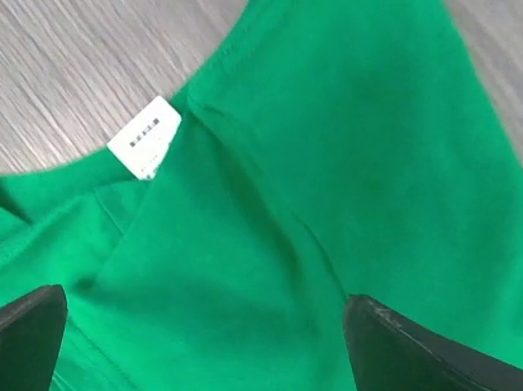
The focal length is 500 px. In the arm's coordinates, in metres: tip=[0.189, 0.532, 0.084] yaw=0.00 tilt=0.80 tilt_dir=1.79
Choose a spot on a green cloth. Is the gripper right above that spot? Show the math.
Green cloth: at (341, 163)
Going straight down, the gripper lands at: (230, 275)
Error right in the image ≈ 0.042 m
Error up in the image ≈ 0.044 m
Image right, in the arm's axes = (cos(yaw), sin(yaw)) = (cos(0.00), sin(0.00)) = (1.000, 0.000)
Image up, in the arm's axes = (-sin(yaw), cos(yaw)) = (0.000, 1.000)
Move = error right × image right + error up × image up = 0.042 × (1.000, 0.000) + 0.044 × (0.000, 1.000) = (0.042, 0.044) m
New position = tip + move = (0.189, 0.532) + (0.042, 0.044) = (0.231, 0.576) m
Length of the move = √(0.042² + 0.044²) = 0.061 m
Lined up (within 0.02 m)? 0.061 ≥ 0.02, so no
